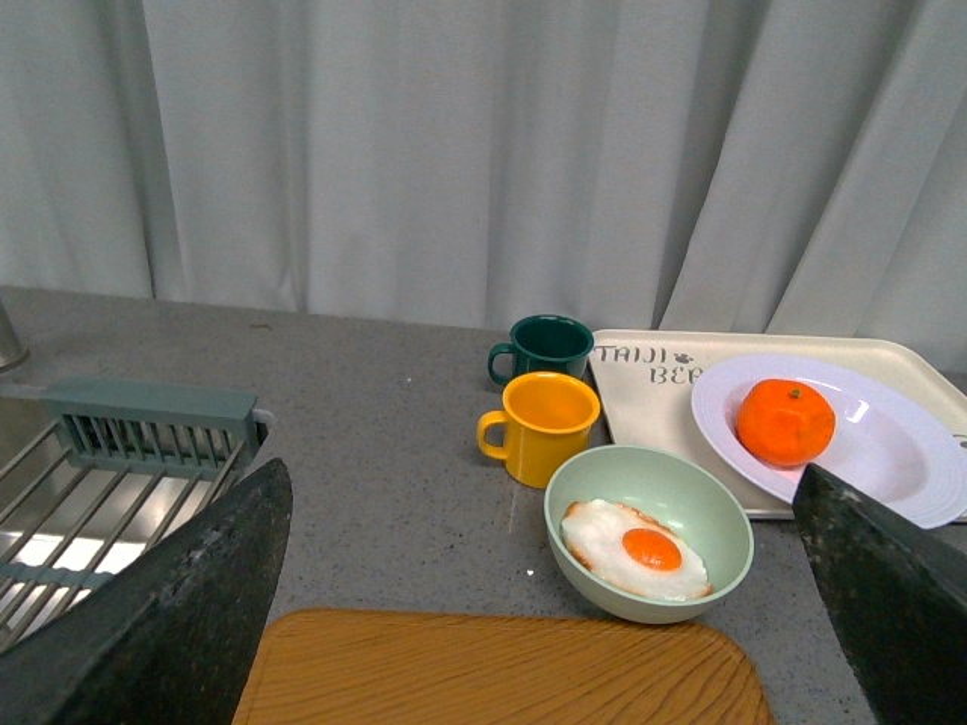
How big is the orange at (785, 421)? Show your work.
Real size ≈ 7.5 cm
Endpoints: (760, 460), (809, 387)
Size in the image = √((809 - 760)² + (460 - 387)²) = 88 px
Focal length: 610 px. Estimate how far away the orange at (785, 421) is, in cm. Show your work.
Depth = focal length × real size / size in the image = 610 × 7.5 / 88 = 52.0 cm
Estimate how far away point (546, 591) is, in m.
0.404
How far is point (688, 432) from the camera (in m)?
0.557
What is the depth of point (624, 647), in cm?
35.9
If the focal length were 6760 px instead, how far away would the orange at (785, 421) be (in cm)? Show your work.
Depth = focal length × real size / size in the image = 6760 × 7.5 / 88 = 576.1 cm
